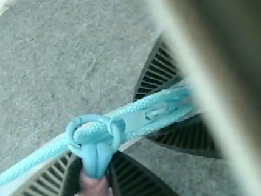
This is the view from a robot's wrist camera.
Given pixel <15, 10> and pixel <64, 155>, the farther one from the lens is pixel <15, 10>.
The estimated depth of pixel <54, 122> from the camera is 12.9 inches.
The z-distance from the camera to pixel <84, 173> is 4.6 inches.
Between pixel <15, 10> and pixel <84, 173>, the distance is 15.1 inches.
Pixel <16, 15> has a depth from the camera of 16.4 inches.
